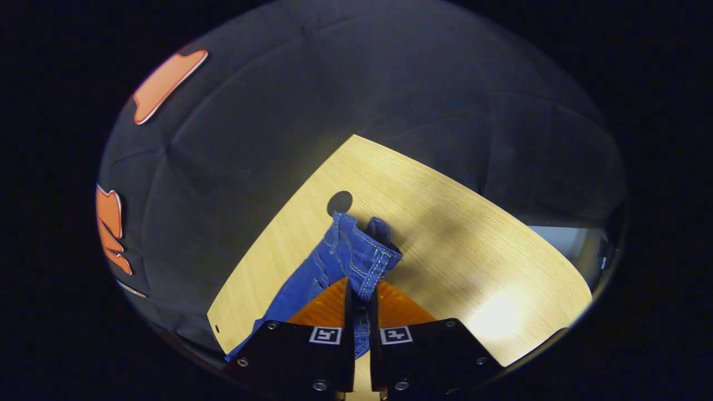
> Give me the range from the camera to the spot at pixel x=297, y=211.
It's 338 millimeters away.
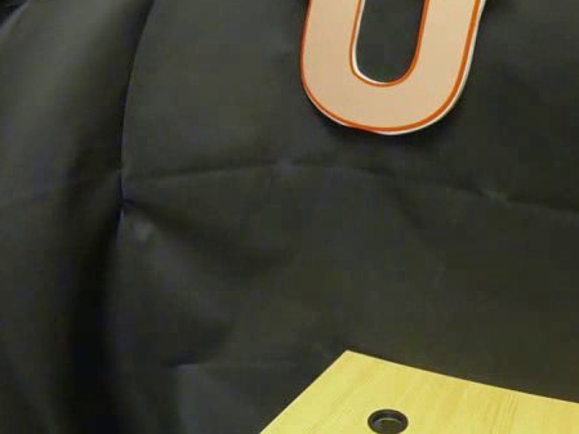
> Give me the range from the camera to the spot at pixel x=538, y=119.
It's 340 millimeters away.
